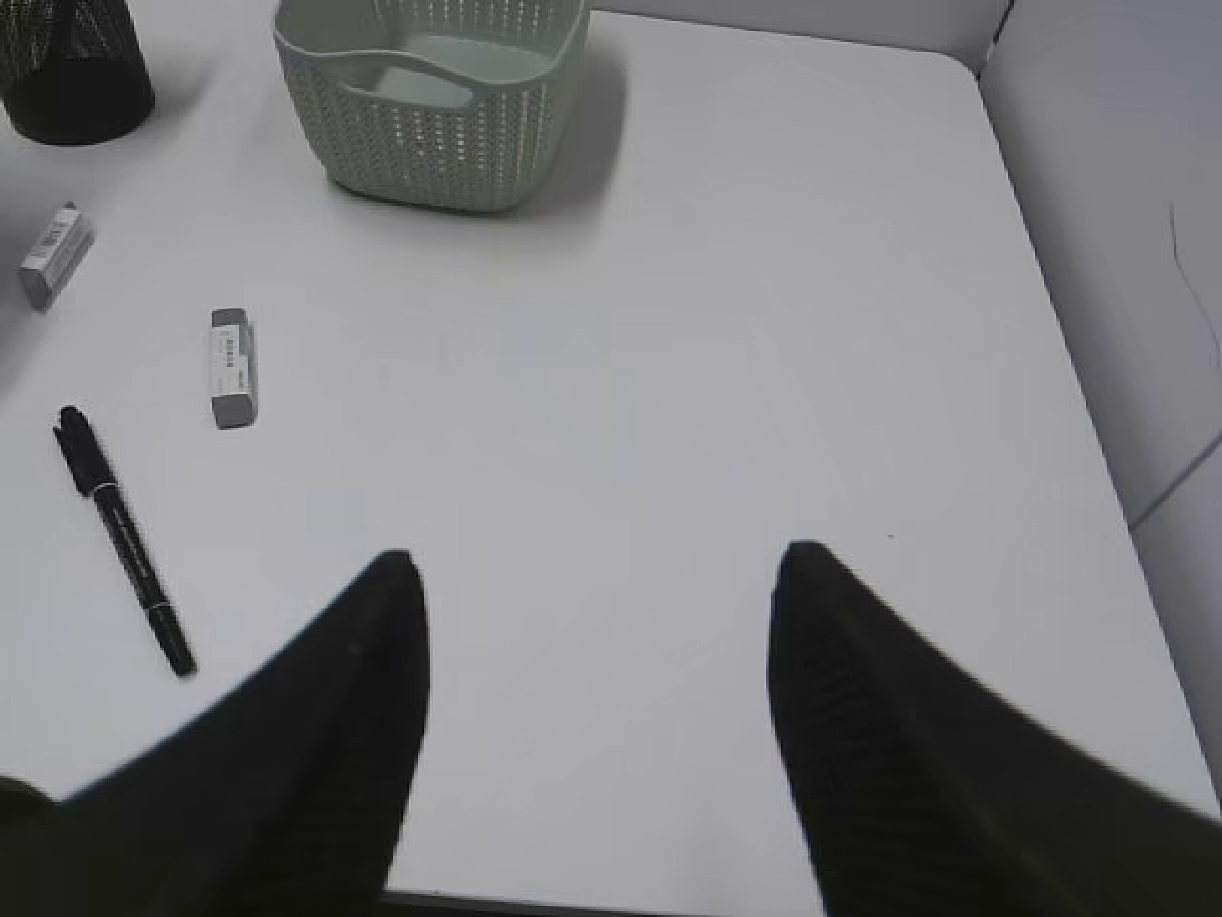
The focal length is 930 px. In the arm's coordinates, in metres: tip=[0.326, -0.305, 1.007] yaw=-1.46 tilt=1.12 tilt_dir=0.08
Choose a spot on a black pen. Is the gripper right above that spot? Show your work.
Black pen: pixel (83, 453)
Spot straight below the gripper: below the image
Offset right in the image ≈ -0.193 m
Offset up in the image ≈ 0.181 m
Image right, in the arm's axes = (cos(yaw), sin(yaw)) = (cos(-1.46), sin(-1.46)) = (0.111, -0.994)
Image up, in the arm's axes = (-sin(yaw), cos(yaw)) = (0.994, 0.111)
Move = offset right · image right + offset up · image up = -0.193 · (0.111, -0.994) + 0.181 · (0.994, 0.111) = (0.158, 0.212) m
Goal = tip + move = (0.326, -0.305) + (0.158, 0.212) = (0.484, -0.093) m
Distance to move = √(0.158² + 0.212²) = 0.264 m
Lined up (within 0.02 m)? 0.264 ≥ 0.02, so no
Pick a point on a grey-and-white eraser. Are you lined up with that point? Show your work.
Grey-and-white eraser: pixel (235, 402)
Spot straight below the gripper: below the image
Offset right in the image ≈ -0.140 m
Offset up in the image ≈ 0.211 m
Image right, in the arm's axes = (cos(yaw), sin(yaw)) = (cos(-1.46), sin(-1.46)) = (0.111, -0.994)
Image up, in the arm's axes = (-sin(yaw), cos(yaw)) = (0.994, 0.111)
Move = offset right · image right + offset up · image up = -0.140 · (0.111, -0.994) + 0.211 · (0.994, 0.111) = (0.194, 0.163) m
Goal = tip + move = (0.326, -0.305) + (0.194, 0.163) = (0.520, -0.142) m
Distance to move = √(0.194² + 0.163²) = 0.253 m
Lined up (within 0.02 m)? 0.253 ≥ 0.02, so no
